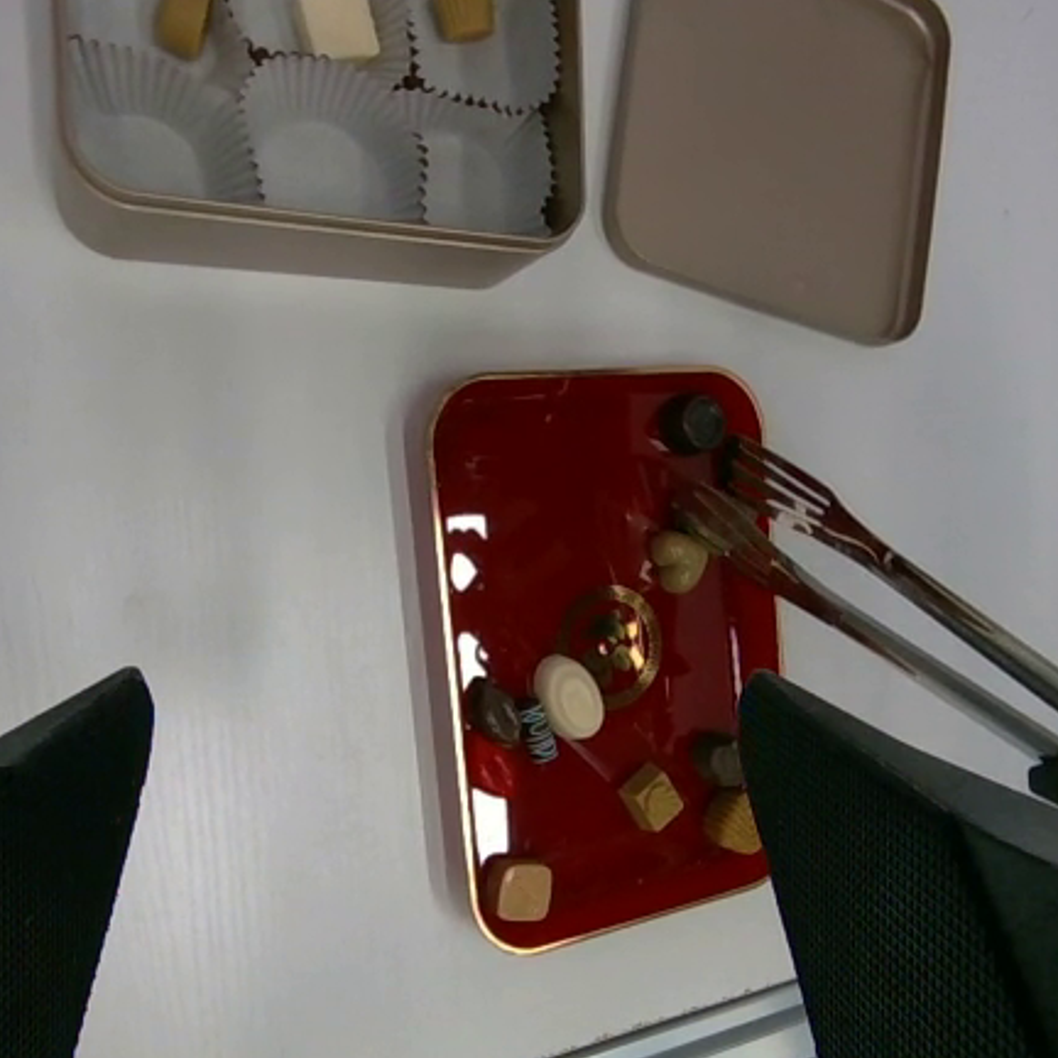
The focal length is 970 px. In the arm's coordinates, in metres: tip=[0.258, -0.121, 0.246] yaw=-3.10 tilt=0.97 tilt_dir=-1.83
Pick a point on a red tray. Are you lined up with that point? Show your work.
Red tray: at (552, 471)
Spot straight below the gripper: (207, 649)
Gap right in the image ≈ 0.145 m
Gap up in the image ≈ 0.074 m
Image right, in the arm's axes = (cos(yaw), sin(yaw)) = (cos(-3.10), sin(-3.10)) = (-0.999, -0.042)
Image up, in the arm's axes = (-sin(yaw), cos(yaw)) = (0.042, -0.999)
Move = gap right × image right + gap up × image up = 0.145 × (-0.999, -0.042) + 0.074 × (0.042, -0.999) = (-0.142, -0.080) m
Target = tip + move = (0.258, -0.121) + (-0.142, -0.080) = (0.116, -0.201) m
Length of the move = √((-0.142)² + (-0.080)²) = 0.163 m
Lined up (within 0.02 m)? 0.163 ≥ 0.02, so no
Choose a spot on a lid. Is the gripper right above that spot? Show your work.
Lid: at (782, 111)
Spot straight below the gripper: (207, 649)
Gap right in the image ≈ 0.272 m
Gap up in the image ≈ 0.258 m
Image right, in the arm's axes = (cos(yaw), sin(yaw)) = (cos(-3.10), sin(-3.10)) = (-0.999, -0.042)
Image up, in the arm's axes = (-sin(yaw), cos(yaw)) = (0.042, -0.999)
Move = gap right × image right + gap up × image up = 0.272 × (-0.999, -0.042) + 0.258 × (0.042, -0.999) = (-0.261, -0.269) m
Target = tip + move = (0.258, -0.121) + (-0.261, -0.269) = (-0.003, -0.390) m
Length of the move = √((-0.261)² + (-0.269)²) = 0.375 m
Lined up (within 0.02 m)? 0.375 ≥ 0.02, so no
